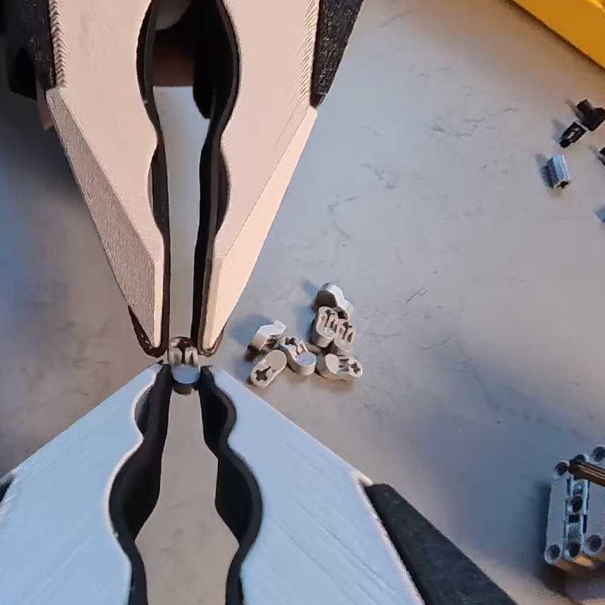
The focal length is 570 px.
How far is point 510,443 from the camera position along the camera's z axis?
0.743 ft

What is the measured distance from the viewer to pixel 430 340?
0.241m

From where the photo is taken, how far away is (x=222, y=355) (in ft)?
0.661

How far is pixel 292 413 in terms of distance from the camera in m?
0.199

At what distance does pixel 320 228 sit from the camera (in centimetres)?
25.3

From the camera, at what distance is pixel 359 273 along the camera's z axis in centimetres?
24.7

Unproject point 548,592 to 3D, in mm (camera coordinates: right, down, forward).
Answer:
(82, 102, 196)

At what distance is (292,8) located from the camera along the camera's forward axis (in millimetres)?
154

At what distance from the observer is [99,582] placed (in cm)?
6.7

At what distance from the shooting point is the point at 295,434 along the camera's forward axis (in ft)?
0.357
